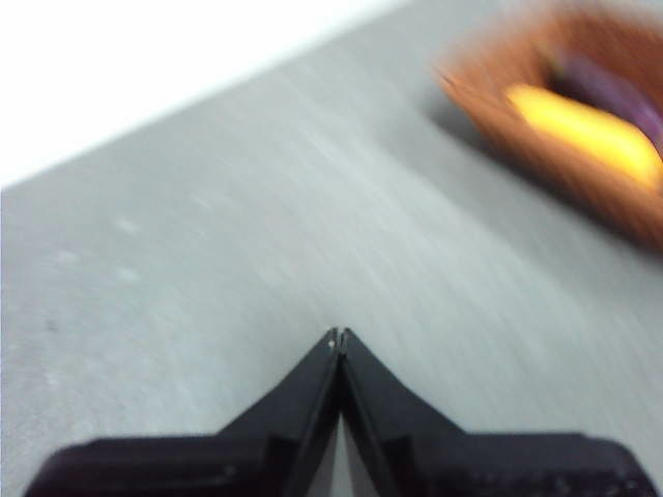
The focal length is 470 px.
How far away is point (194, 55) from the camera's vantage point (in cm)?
62.7

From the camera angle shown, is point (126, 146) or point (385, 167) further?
point (126, 146)

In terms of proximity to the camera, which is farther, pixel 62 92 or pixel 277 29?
pixel 277 29

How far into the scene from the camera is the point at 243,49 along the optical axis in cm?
66.2

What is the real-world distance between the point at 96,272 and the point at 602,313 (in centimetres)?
43.9

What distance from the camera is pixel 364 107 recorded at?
0.553 meters

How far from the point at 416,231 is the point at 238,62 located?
41.1 cm

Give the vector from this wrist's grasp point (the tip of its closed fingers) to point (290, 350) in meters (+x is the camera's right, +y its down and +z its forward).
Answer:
(-0.037, 0.051, 0.228)

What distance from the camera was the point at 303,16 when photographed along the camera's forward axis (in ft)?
2.256

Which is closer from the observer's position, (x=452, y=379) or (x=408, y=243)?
(x=452, y=379)

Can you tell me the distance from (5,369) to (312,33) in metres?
0.571

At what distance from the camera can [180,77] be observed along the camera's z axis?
24.92 inches

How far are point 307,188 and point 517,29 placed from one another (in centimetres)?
26.3

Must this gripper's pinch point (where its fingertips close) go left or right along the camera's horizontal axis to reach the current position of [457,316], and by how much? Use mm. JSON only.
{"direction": "right", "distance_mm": 88}

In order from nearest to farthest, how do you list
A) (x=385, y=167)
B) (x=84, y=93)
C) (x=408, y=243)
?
1. (x=408, y=243)
2. (x=385, y=167)
3. (x=84, y=93)

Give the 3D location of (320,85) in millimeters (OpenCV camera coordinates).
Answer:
(-24, -210, 603)

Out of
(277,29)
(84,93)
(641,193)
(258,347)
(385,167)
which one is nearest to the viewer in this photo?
(641,193)

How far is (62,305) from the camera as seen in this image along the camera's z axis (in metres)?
0.439

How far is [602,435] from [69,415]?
37.1 centimetres

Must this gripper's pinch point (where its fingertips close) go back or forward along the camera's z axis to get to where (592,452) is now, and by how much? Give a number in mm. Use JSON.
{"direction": "back", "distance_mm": 79}

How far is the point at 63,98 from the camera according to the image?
0.566 metres

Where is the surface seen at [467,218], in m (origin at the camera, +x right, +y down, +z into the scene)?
(0.113, -0.026, 0.413)

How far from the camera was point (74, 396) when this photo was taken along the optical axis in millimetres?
371

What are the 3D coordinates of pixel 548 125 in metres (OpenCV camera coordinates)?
(0.182, -0.107, 0.410)

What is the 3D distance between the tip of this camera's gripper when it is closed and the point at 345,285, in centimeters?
25.8

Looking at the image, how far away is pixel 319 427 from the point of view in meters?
0.091

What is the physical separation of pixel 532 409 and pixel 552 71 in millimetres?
359
